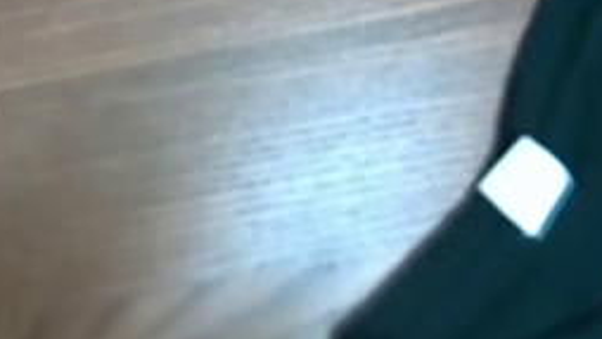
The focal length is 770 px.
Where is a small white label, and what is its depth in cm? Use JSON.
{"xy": [527, 183], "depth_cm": 30.8}
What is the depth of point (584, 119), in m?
0.309
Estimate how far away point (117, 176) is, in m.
0.309
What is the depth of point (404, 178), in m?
0.310
